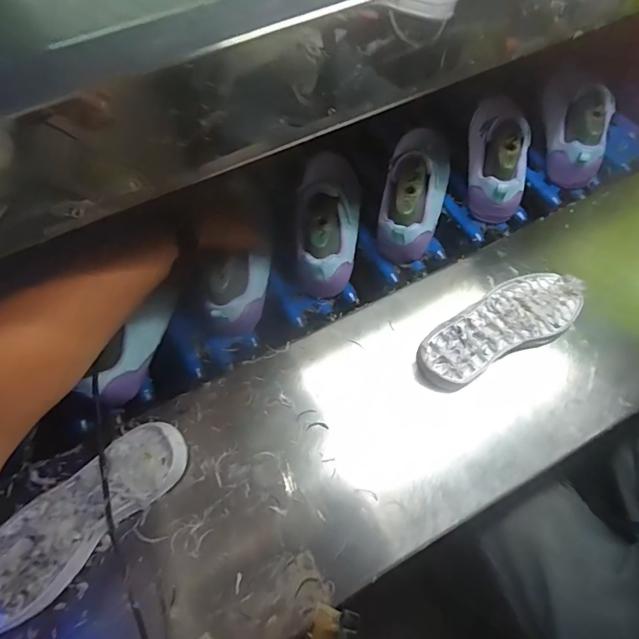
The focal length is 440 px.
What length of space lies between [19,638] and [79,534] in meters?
0.09

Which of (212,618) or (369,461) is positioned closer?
(212,618)

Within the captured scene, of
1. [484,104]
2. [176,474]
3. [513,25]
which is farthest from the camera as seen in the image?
[484,104]

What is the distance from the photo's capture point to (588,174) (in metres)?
0.62

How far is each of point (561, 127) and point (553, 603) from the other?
60.1 cm

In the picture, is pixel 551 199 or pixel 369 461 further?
pixel 369 461

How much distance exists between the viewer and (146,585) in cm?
40.9

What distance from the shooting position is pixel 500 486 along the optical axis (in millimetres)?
445

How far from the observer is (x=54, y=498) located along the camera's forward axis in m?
0.43

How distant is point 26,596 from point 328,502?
0.897 feet

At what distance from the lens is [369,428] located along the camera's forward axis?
3.098 feet

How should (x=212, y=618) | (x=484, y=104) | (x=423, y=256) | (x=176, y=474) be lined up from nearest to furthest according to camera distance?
(x=212, y=618)
(x=176, y=474)
(x=423, y=256)
(x=484, y=104)

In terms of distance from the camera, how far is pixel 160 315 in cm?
54.5

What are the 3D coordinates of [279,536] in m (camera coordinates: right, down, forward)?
(-0.038, 0.202, 0.427)

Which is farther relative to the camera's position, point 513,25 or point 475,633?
point 475,633

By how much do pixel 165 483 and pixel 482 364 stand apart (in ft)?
1.14

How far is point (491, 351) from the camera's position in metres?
0.49

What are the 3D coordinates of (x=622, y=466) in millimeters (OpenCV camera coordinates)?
(432, 208, 661)

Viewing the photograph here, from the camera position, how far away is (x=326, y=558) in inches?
16.58

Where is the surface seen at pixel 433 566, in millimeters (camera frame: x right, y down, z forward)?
(230, 496, 936)

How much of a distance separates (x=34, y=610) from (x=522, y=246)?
648 mm

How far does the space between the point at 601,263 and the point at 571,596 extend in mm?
720

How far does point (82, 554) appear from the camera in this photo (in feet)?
1.34
